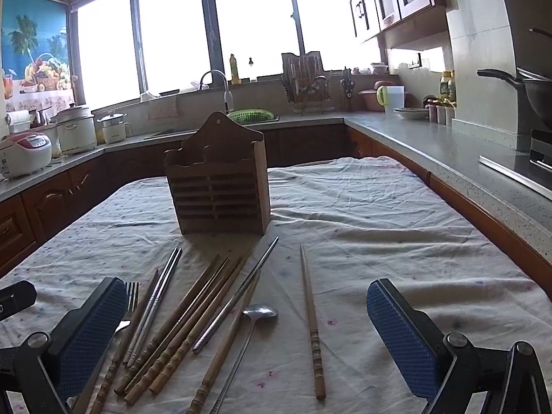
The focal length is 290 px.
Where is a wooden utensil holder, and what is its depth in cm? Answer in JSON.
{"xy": [218, 187], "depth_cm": 42.1}
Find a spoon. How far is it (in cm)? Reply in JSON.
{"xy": [235, 360], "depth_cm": 21.3}
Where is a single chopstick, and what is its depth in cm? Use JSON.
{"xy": [311, 322], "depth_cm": 24.2}
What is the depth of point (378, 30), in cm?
124.1
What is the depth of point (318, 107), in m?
1.737
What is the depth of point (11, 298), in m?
0.131
